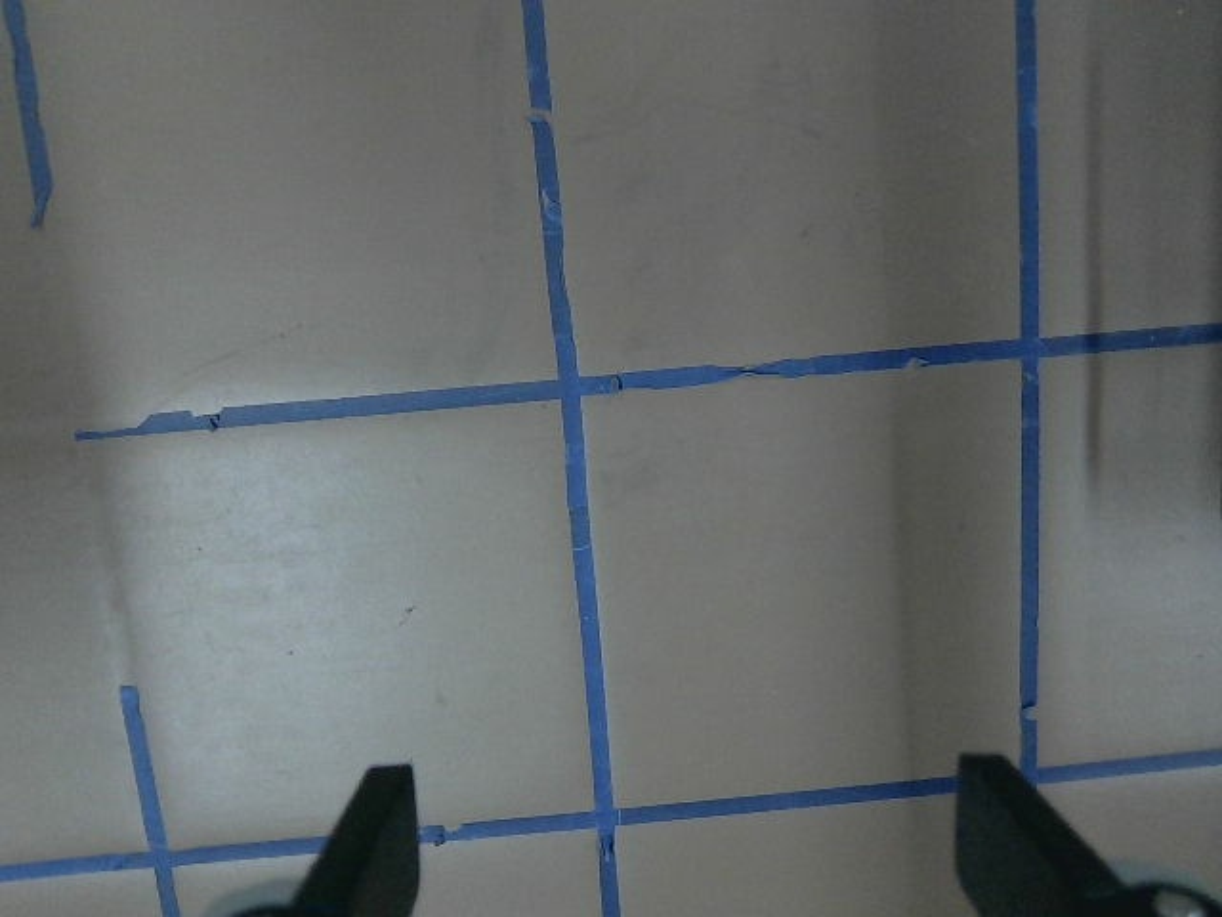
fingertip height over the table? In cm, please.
30.4
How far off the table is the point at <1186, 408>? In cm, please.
0.0
